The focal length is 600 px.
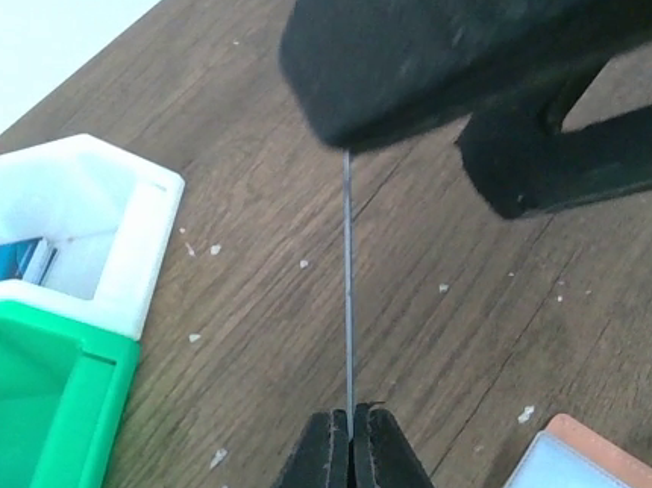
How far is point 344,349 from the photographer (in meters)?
0.31

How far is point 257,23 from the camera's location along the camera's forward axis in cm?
54.6

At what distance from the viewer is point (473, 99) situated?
0.154 ft

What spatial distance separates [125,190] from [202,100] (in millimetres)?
139

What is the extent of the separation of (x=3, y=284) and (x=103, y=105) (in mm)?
290

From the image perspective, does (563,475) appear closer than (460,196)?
Yes

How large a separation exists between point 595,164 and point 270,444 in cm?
24.4

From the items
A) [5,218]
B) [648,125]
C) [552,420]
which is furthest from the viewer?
[5,218]

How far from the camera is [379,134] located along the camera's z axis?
53 mm

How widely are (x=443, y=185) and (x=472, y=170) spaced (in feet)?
0.87

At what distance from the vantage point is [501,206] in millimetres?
90

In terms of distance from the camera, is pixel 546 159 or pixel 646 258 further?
pixel 646 258

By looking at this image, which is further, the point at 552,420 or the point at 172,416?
the point at 172,416

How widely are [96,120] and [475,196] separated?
14.16 inches

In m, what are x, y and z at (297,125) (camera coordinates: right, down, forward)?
(-0.020, -0.087, 0.434)

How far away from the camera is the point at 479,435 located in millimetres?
260

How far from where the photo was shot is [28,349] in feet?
1.03

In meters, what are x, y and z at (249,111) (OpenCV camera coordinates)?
(-0.060, -0.104, 0.465)

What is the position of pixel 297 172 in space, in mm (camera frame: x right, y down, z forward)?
(-19, -49, 403)

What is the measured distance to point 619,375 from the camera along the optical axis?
10.04 inches

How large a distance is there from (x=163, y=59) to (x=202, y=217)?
23.1 cm

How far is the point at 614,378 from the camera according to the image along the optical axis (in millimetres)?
255

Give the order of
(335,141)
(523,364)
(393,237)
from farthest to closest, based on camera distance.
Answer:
(393,237), (523,364), (335,141)
